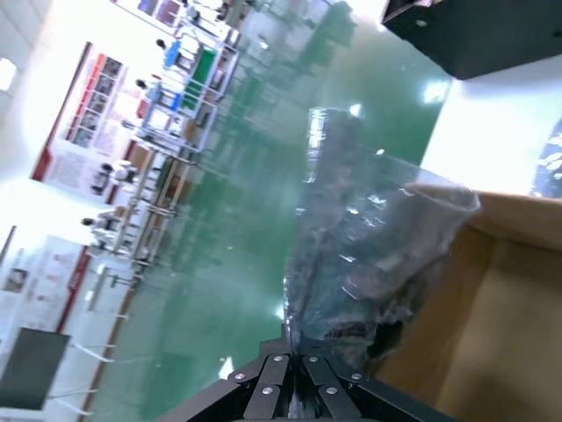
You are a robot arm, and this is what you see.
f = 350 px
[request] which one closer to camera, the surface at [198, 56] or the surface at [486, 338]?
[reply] The surface at [486, 338]
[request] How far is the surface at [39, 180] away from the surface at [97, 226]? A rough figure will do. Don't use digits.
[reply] One hundred thirty-eight centimetres
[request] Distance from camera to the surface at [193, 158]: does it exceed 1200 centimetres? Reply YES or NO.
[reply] NO
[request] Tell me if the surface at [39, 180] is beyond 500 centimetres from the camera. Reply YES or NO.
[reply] YES
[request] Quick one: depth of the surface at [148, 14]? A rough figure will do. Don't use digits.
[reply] Six hundred forty-six centimetres
